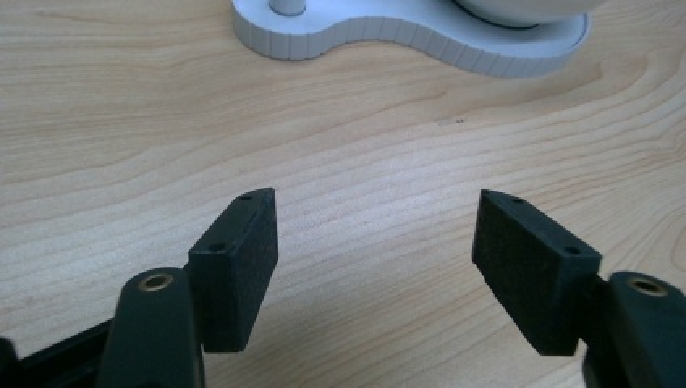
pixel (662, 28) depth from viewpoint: 0.290m
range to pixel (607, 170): 0.194m
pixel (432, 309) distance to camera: 0.136m
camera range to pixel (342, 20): 0.192m
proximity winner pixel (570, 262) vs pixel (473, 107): Pixel (570, 262)
